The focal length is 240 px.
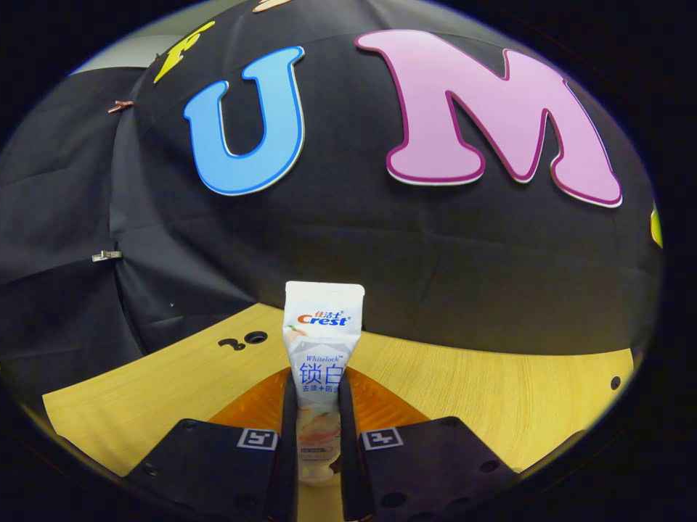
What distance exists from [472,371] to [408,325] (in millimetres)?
160

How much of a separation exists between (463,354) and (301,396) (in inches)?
15.26

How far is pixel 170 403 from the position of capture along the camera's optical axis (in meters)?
0.218

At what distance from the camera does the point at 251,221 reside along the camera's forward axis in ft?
1.353

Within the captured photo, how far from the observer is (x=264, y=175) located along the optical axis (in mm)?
341

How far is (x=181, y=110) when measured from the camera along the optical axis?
0.317 m

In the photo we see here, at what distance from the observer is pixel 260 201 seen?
37.8 cm

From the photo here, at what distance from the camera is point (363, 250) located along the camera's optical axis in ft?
1.173

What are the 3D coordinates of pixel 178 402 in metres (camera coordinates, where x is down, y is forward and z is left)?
(0.252, 0.228, 0.253)

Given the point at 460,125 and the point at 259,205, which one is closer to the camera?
the point at 460,125

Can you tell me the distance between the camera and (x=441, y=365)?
1.164 ft

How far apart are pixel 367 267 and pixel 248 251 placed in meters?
0.261

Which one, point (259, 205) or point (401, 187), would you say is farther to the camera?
point (259, 205)

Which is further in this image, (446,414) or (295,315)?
(446,414)

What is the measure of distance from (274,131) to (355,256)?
0.258 metres

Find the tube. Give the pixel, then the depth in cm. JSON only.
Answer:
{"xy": [321, 362], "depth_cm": 10.8}

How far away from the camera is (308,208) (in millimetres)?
352

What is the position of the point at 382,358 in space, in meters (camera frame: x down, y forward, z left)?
(0.199, 0.391, -0.068)
